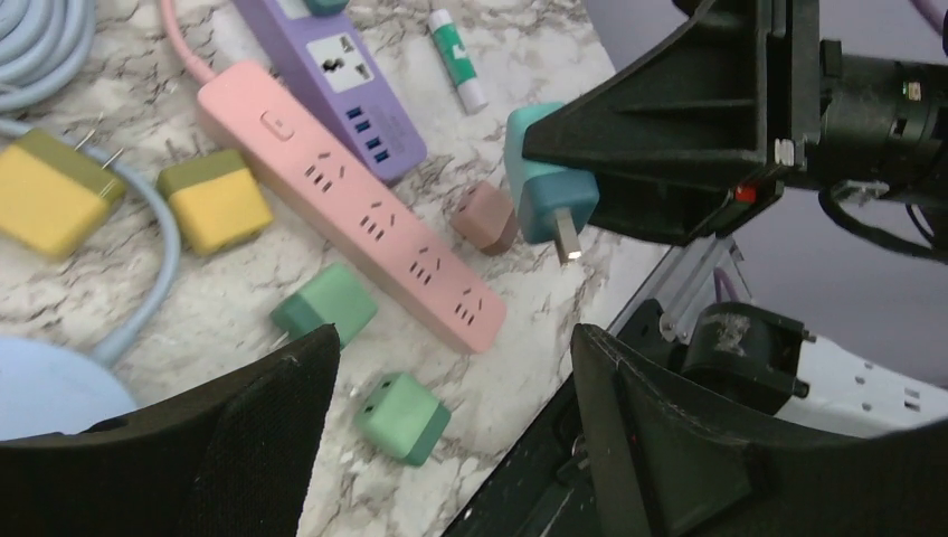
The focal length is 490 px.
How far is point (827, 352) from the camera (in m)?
0.34
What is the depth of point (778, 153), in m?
0.16
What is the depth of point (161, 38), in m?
0.27
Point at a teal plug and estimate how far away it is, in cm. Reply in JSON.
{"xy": [403, 418], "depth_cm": 28.6}
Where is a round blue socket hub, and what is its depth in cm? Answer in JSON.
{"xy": [64, 394], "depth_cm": 19.4}
